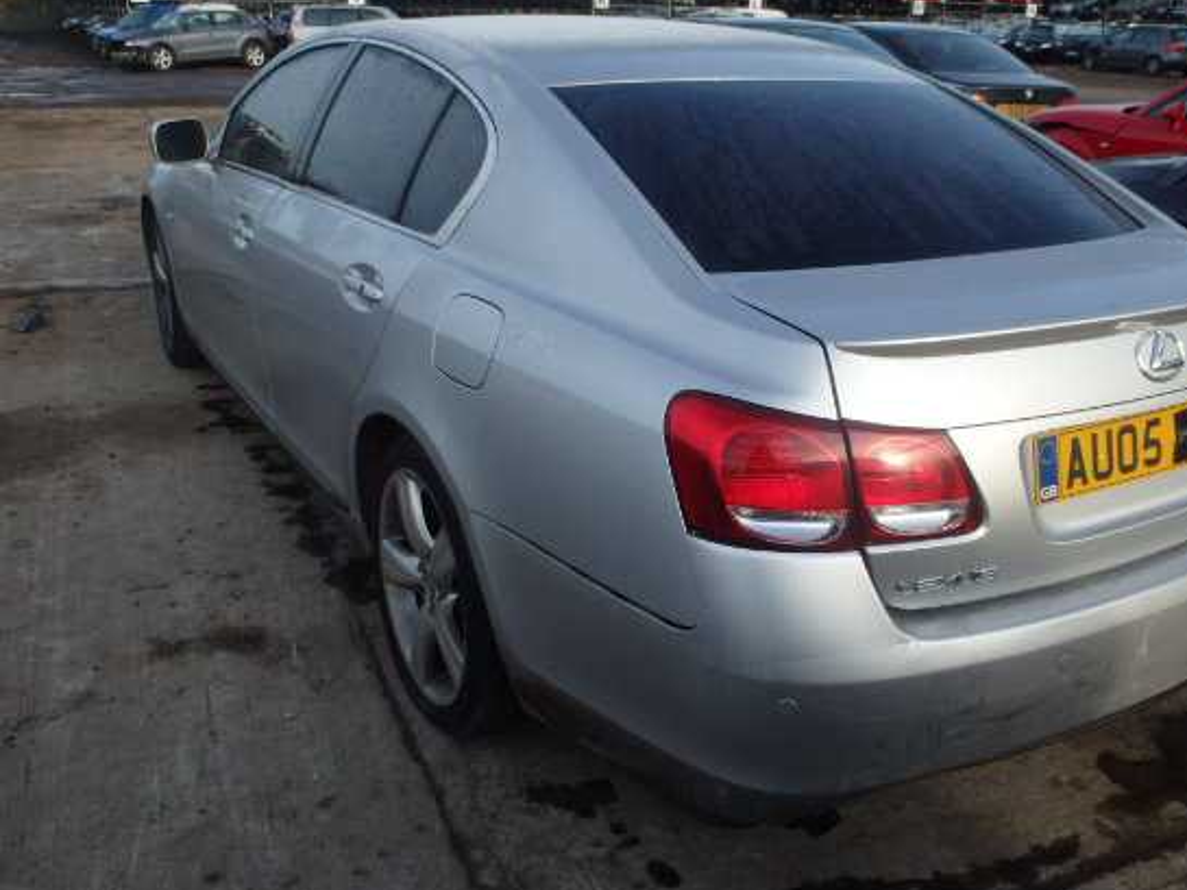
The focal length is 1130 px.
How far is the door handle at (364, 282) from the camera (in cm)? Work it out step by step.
Edge pixels: (340, 284), (384, 284)
Real size ≈ 8.5 cm
Apparent size = 384 − 340 = 44 px
Distance from the camera = focal length × real size / apparent size = 1130 × 8.5 / 44 = 218.3 cm
